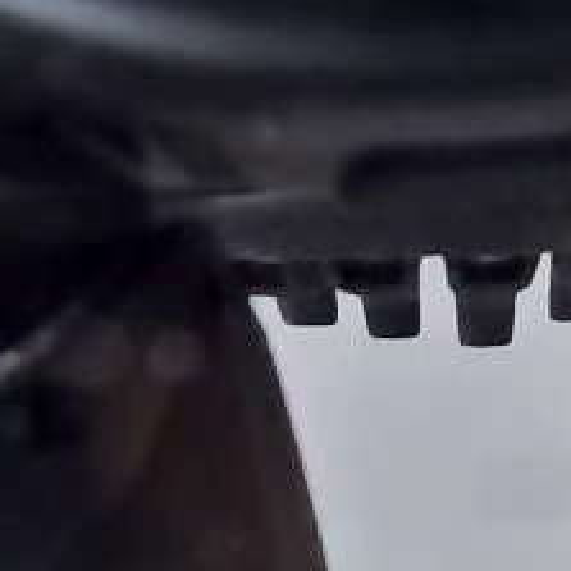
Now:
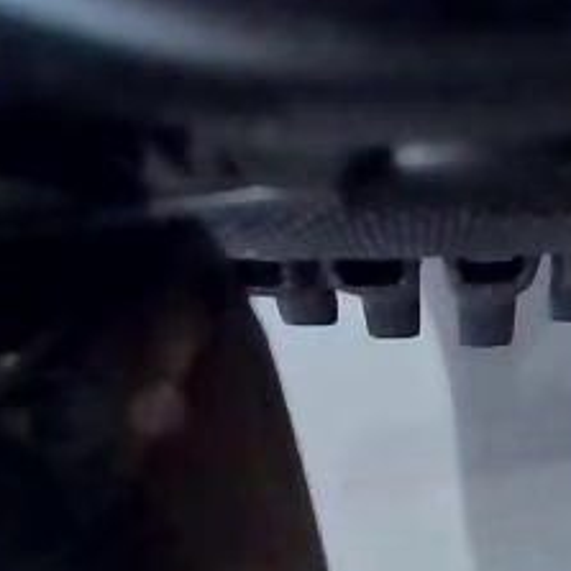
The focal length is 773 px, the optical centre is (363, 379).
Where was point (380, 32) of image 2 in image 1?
on the gripper
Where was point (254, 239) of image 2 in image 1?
on the gripper
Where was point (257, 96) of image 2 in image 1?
on the gripper
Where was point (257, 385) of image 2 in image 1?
on the gripper
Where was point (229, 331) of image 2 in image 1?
on the gripper
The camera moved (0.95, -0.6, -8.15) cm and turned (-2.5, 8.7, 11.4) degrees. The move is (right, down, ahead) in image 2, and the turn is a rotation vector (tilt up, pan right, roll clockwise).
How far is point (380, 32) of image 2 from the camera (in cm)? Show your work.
Match in image 1: it moves with the camera, so can't triangulate
Estimated depth ≈ 5.1 cm
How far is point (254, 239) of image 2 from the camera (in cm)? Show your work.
Match in image 1: it moves with the camera, so can't triangulate
Estimated depth ≈ 7.3 cm
